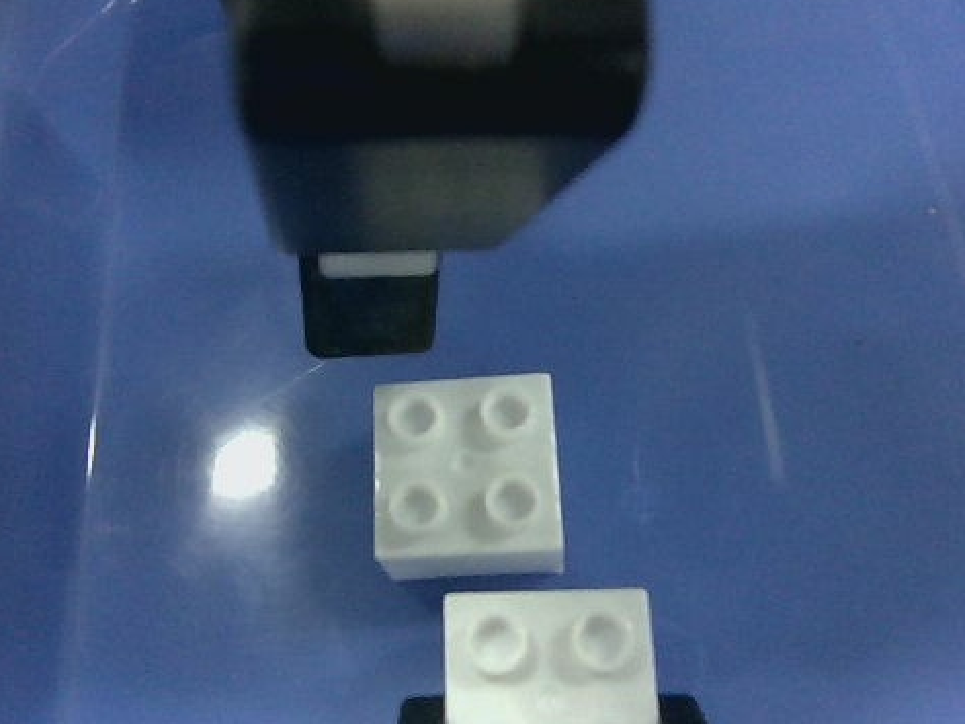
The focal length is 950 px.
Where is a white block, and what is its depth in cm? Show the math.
Position in the image: (466, 474)
Edge pixels: (376, 481), (556, 472)
Size in the image = √((556 − 376)² + (481 − 472)²) = 180 px
Actual size ≈ 3.1 cm
Distance = focal length × actual size / size in the image = 950 × 3.1 / 180 = 16.4 cm
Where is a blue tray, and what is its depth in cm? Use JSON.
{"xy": [822, 314], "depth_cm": 19.2}
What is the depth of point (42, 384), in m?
0.188
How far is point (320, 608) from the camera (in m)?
0.177
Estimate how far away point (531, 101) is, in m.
0.061
